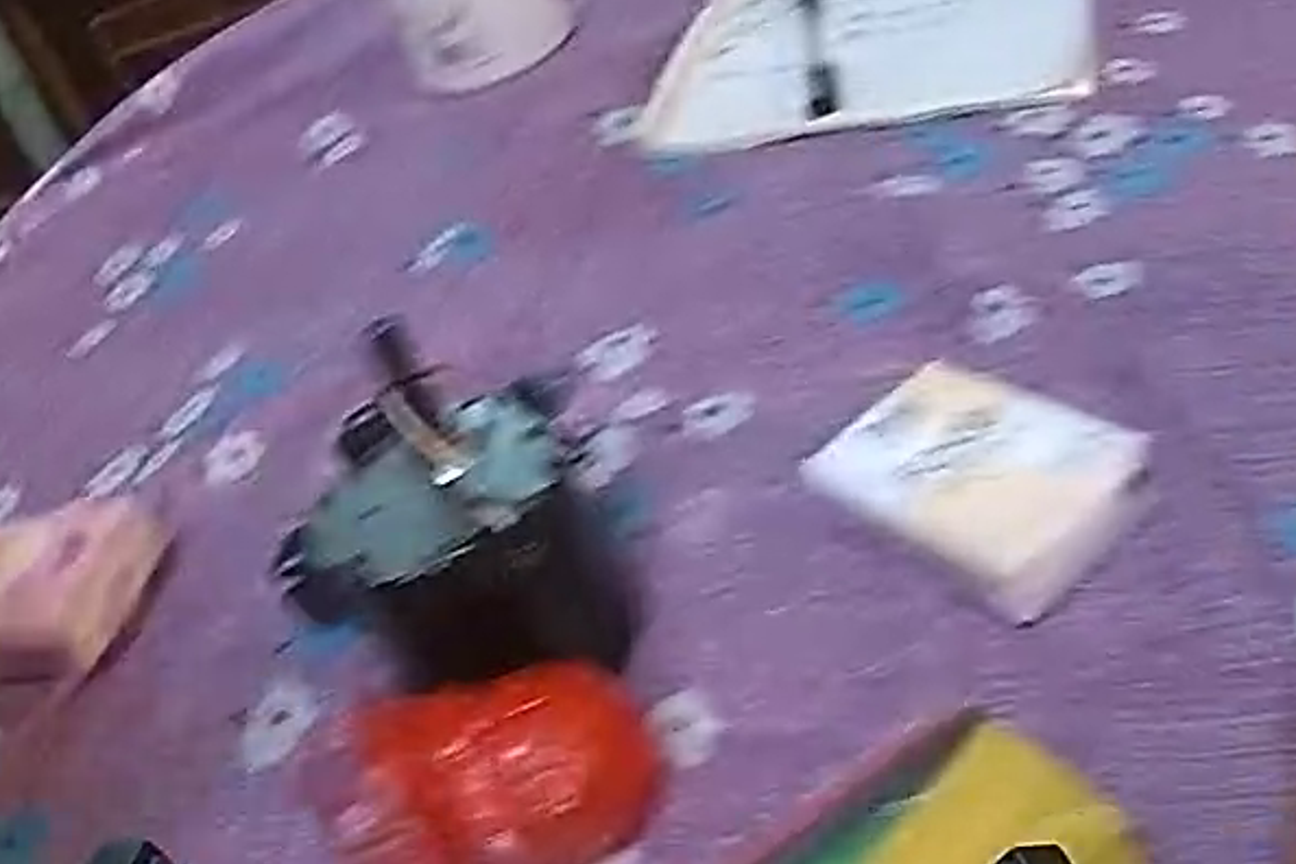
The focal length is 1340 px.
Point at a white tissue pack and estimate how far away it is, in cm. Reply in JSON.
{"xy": [980, 483], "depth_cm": 27.4}
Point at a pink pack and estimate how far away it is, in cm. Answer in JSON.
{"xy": [53, 592], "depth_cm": 36.3}
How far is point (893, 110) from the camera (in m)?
0.449
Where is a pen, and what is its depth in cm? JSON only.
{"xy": [817, 49], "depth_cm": 50.8}
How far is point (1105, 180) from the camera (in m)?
0.377
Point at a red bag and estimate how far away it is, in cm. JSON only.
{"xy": [511, 777], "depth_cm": 24.7}
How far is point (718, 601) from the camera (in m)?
0.301
